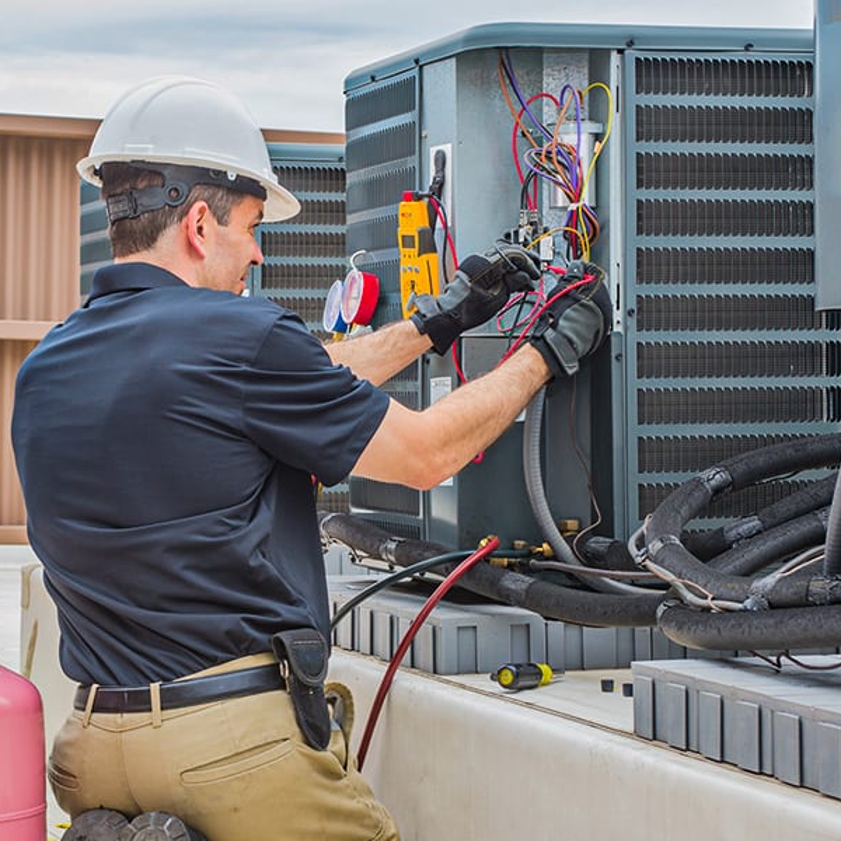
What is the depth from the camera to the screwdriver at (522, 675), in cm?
291.8
